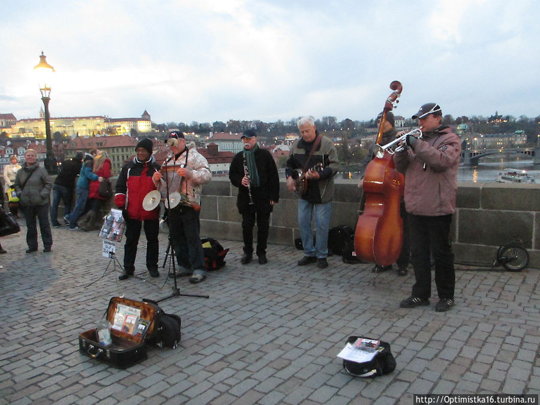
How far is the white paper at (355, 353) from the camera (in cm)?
343.8
